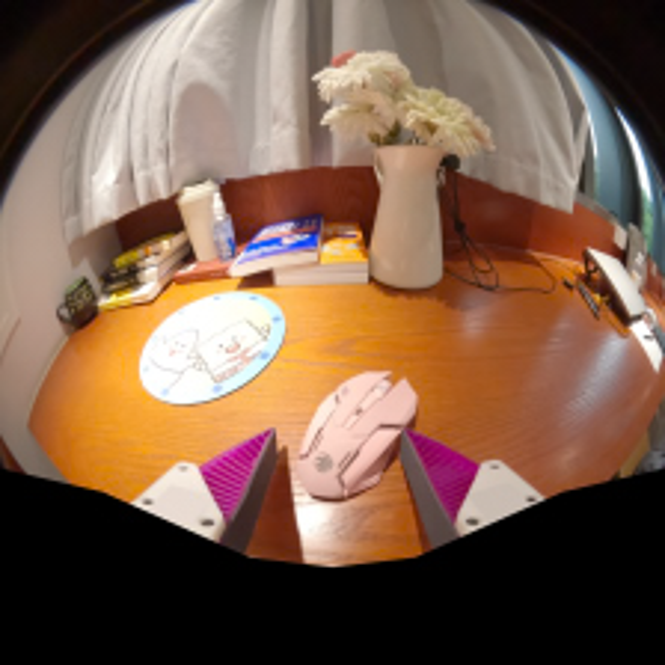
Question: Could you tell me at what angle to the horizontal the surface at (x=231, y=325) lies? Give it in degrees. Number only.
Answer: 0

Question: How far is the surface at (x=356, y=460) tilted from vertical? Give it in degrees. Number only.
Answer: 56

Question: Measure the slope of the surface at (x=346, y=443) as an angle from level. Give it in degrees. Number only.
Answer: 13

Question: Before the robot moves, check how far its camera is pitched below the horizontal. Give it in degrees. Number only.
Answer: 40

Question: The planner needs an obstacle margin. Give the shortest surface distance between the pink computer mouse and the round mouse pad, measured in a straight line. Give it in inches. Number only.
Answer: 4.0

